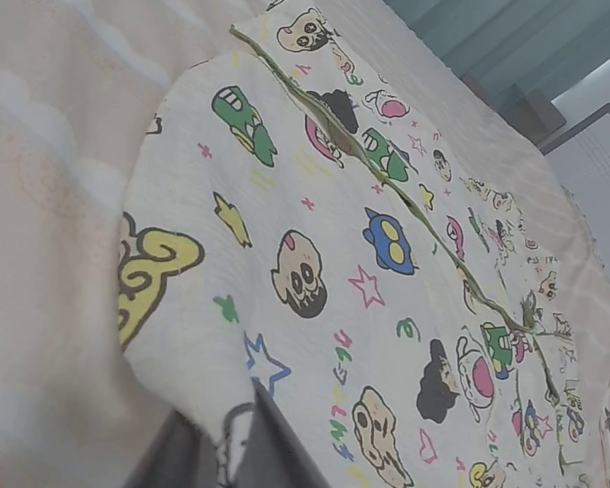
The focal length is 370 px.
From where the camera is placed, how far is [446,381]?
0.765ft

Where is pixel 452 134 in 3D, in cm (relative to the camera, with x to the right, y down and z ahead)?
(26.9, -18.6, 62.9)

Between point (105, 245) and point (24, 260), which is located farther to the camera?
point (105, 245)

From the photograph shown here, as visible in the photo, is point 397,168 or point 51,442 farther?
point 397,168

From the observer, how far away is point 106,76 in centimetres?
14.3

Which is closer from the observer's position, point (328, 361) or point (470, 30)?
point (328, 361)

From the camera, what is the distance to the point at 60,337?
0.094 meters

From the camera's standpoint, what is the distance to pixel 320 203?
209 mm

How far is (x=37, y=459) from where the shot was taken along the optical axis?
78mm

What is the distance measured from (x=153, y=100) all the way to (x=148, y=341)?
0.126 metres

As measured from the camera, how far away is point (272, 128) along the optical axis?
0.208 metres

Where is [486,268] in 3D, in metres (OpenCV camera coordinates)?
(0.187, 0.028, 0.371)

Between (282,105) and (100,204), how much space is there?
14.6 centimetres

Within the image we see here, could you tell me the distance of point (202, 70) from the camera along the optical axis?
179 millimetres

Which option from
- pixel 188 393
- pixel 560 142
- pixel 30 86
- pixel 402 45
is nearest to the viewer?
pixel 188 393

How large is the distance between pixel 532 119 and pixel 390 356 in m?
1.682

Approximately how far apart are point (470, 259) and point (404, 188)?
0.117 meters

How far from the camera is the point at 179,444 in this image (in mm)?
66

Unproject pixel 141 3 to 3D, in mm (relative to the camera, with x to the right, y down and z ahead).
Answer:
(-100, -154, 186)

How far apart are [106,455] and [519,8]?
1878 mm

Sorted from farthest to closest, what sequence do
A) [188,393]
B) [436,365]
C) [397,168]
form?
[397,168] > [436,365] > [188,393]

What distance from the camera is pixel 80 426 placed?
0.291ft

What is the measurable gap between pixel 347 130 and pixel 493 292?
22.9cm
